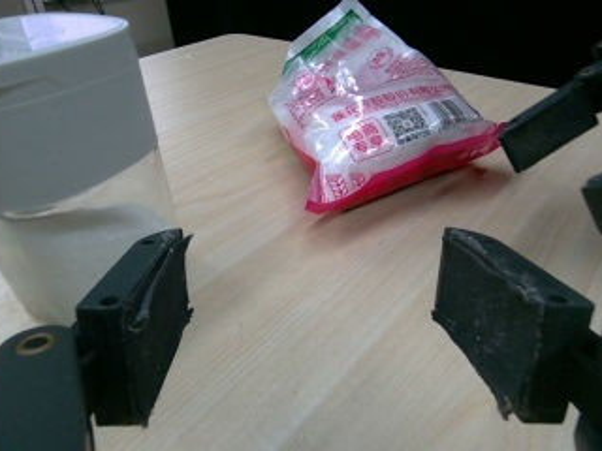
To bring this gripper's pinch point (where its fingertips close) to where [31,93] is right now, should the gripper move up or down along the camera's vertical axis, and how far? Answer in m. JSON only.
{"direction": "up", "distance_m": 0.047}

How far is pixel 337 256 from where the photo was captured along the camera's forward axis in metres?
0.219

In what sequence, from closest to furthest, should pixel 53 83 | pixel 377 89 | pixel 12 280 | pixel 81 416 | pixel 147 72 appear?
pixel 81 416 < pixel 53 83 < pixel 12 280 < pixel 377 89 < pixel 147 72

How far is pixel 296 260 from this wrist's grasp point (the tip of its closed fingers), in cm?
10.3

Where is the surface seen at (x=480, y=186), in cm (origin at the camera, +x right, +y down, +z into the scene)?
(11.9, -2.6, 27.7)

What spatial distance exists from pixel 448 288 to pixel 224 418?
0.335 feet

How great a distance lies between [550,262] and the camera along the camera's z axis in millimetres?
218

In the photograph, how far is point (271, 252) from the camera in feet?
0.727

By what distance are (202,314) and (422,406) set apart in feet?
0.327

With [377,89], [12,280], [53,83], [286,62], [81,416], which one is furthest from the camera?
[286,62]

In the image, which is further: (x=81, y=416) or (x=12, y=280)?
(x=12, y=280)

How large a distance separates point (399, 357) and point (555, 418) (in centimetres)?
10.7

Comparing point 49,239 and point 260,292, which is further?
point 260,292

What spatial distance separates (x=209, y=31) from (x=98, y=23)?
1411 mm

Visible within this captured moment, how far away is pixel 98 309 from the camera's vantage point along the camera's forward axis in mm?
68

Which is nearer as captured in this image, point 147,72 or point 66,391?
point 66,391

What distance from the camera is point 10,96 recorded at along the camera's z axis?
0.114 m

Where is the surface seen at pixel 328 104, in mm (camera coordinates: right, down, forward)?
(17, -76, 257)

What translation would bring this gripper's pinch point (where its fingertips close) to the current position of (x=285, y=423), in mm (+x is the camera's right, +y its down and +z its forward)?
(-10, 64, 33)

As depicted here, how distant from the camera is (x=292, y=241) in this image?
230 millimetres

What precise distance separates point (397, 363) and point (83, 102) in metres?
0.152

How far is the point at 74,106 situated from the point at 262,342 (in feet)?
0.379

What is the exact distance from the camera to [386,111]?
0.244m

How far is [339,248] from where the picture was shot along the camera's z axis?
22.4 centimetres

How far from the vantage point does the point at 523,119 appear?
198 millimetres

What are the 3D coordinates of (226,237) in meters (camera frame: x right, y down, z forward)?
(-0.043, 0.007, 0.231)

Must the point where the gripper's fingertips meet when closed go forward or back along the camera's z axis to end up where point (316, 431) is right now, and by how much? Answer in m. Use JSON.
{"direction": "forward", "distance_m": 0.031}
